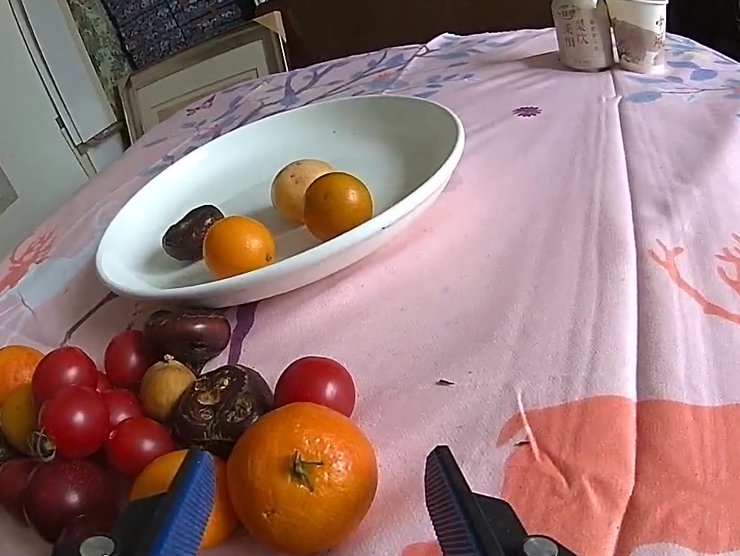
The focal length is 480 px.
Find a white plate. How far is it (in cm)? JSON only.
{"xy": [401, 144], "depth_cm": 32.0}
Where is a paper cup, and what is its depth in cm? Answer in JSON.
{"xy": [636, 15], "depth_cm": 31.4}
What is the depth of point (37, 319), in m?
0.34
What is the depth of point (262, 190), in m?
0.35
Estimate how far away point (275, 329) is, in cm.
23.4
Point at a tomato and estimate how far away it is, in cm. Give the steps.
Location: (311, 380)
Edge pixels: (278, 379), (355, 389)
Apparent size = √((355 − 278)² + (389 − 379)²) = 78 px
Physical size ≈ 2.8 cm
Depth = focal length × physical size / apparent size = 480 × 2.8 / 78 = 17.2 cm
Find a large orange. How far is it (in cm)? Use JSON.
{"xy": [303, 470], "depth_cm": 12.4}
